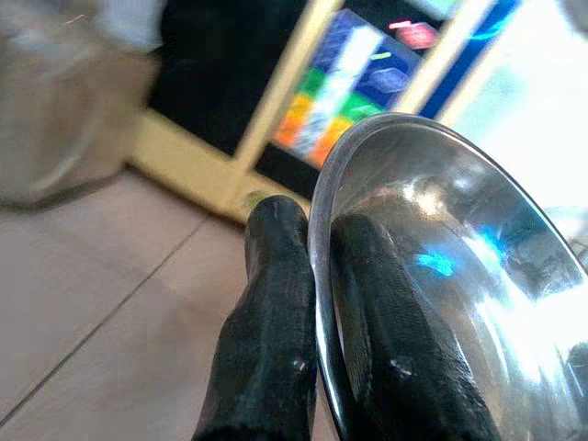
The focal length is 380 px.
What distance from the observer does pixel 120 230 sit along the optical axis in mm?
255

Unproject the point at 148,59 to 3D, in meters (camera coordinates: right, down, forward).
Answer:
(-0.091, -0.102, 0.229)

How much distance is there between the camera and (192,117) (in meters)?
0.283

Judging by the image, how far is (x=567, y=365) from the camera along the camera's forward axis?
166 millimetres

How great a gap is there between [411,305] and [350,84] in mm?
233

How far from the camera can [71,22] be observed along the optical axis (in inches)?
7.15

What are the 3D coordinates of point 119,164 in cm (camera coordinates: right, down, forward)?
(-12.9, -4.3, 27.1)

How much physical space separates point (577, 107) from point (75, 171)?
50.4 centimetres

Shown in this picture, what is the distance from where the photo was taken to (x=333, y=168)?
103mm

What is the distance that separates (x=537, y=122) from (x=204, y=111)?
381 mm

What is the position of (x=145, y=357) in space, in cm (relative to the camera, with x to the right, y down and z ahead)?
(-7.5, 6.8, 18.6)

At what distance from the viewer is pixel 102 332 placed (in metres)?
0.186

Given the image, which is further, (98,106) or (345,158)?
(98,106)

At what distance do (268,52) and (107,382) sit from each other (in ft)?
0.734

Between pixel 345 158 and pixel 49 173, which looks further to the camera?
pixel 49 173

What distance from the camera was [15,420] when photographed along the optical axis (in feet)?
0.467

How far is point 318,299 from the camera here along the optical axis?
71mm

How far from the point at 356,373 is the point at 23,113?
209 mm

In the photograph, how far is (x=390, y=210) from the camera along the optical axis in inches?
6.44

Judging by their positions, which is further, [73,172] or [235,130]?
[235,130]

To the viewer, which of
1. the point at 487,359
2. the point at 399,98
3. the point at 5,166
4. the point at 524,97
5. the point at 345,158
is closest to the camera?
the point at 345,158

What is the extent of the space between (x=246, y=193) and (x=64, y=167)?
0.427ft

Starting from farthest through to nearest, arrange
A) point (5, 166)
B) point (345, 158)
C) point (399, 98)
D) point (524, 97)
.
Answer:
point (524, 97) → point (399, 98) → point (5, 166) → point (345, 158)
